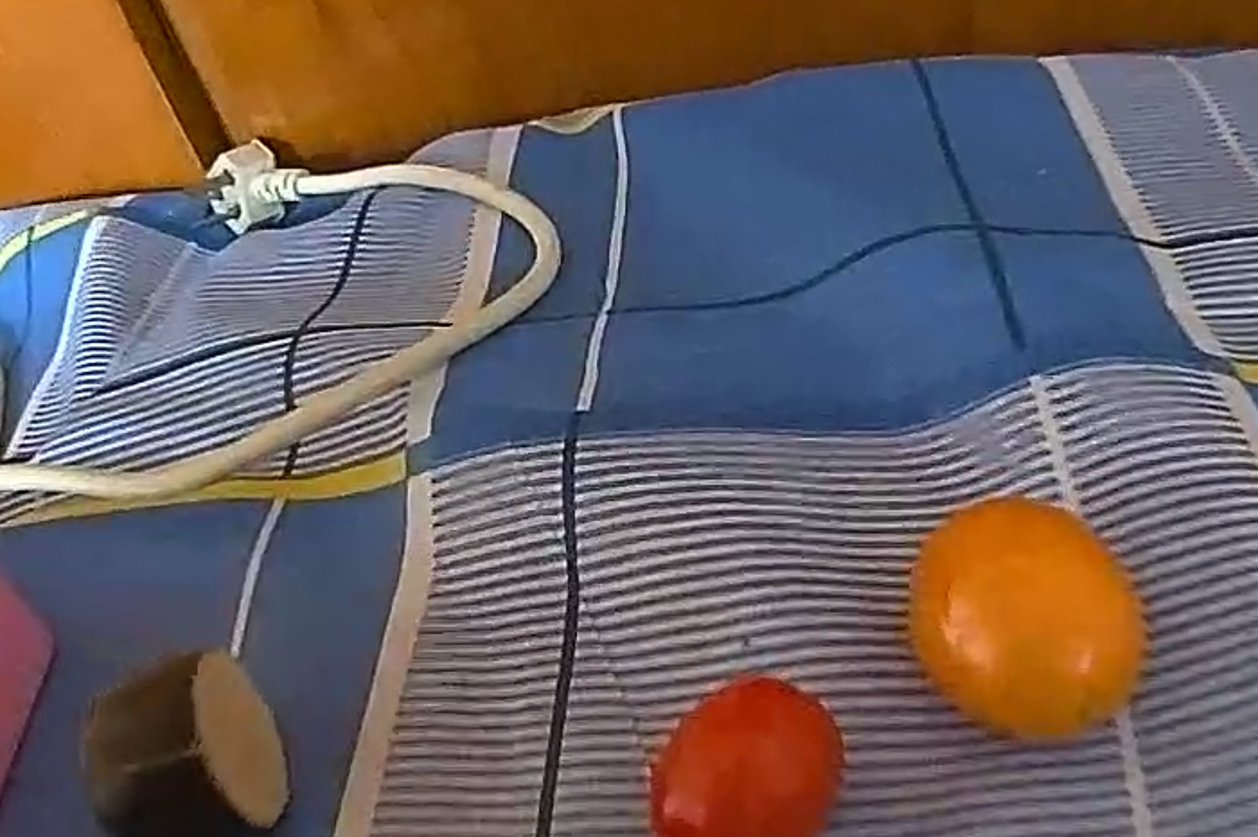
Prompt: A crop window is centered on the small orange fruit at [1027, 616]. To re-center it on the red tomato at [748, 771], which way should it slide, left or right?
A) left
B) right
Response: A

Prompt: Is the pixel column number of the small orange fruit at [1027, 616] lower than that of the image's centre column?
A) no
B) yes
Response: A

Prompt: Ranked by vertical place in the image, with rank 1 nearest the top edge, which of the small orange fruit at [1027, 616] or the red tomato at [748, 771] has the higher-numbered rank?
A) the red tomato
B) the small orange fruit
Response: A

